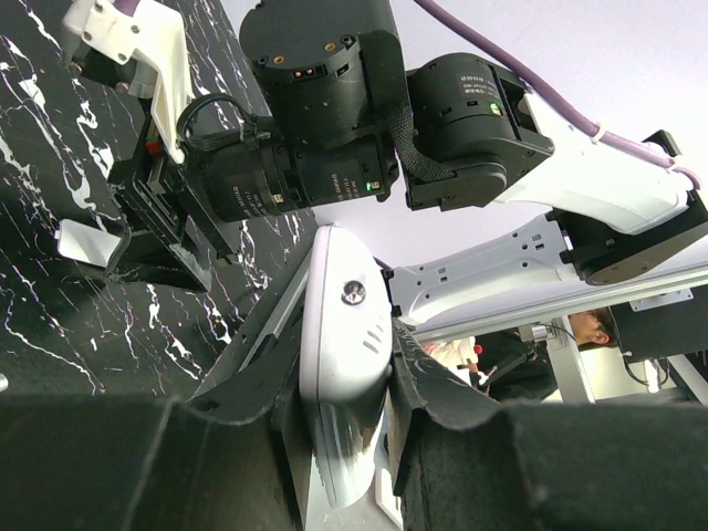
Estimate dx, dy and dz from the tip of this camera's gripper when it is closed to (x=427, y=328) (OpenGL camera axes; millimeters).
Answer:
(149, -100, -731)

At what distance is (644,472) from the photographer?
31 mm

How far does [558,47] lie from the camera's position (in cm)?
66.0

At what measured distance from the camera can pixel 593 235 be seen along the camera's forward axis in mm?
399

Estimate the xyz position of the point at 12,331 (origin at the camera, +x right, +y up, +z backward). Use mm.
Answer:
(-195, -35, -243)

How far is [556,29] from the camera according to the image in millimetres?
649

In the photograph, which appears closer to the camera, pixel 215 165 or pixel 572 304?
pixel 215 165

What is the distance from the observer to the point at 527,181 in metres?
0.271

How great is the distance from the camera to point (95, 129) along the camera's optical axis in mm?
342

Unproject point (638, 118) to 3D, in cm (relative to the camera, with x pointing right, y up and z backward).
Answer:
(45.9, 24.4, -69.1)

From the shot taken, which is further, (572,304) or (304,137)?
(572,304)

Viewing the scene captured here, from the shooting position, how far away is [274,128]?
247 mm

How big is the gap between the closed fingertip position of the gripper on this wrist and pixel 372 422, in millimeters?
51

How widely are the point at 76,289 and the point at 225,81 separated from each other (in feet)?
1.293

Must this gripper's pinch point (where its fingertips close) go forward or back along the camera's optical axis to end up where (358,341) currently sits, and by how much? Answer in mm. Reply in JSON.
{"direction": "back", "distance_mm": 58}

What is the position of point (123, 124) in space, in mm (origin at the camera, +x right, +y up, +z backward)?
(-203, 127, -373)

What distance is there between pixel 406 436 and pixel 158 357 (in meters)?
0.312

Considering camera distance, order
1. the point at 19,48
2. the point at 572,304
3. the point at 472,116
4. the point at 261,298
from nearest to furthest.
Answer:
the point at 472,116 → the point at 19,48 → the point at 261,298 → the point at 572,304

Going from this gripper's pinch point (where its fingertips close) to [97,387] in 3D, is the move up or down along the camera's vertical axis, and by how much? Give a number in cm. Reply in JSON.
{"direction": "down", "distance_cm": 5.9}

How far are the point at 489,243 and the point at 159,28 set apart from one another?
14.34 inches

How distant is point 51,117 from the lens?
306 mm

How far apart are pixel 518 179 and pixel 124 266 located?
0.262 metres

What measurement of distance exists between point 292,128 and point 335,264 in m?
0.132

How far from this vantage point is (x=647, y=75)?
66.1 centimetres

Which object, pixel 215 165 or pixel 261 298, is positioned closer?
pixel 215 165

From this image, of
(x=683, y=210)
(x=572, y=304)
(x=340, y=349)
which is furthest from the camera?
(x=572, y=304)

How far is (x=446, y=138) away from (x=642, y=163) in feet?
0.559
